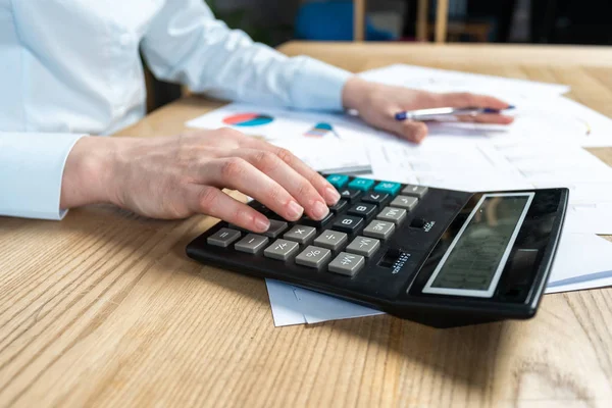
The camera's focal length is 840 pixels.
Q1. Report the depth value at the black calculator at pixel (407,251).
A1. 0.486 metres

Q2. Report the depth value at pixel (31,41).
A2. 0.654 metres

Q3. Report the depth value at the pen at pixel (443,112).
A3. 0.707 metres

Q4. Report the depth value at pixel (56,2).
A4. 0.655 metres

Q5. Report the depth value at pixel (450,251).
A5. 0.481 metres

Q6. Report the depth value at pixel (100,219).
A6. 0.561 metres

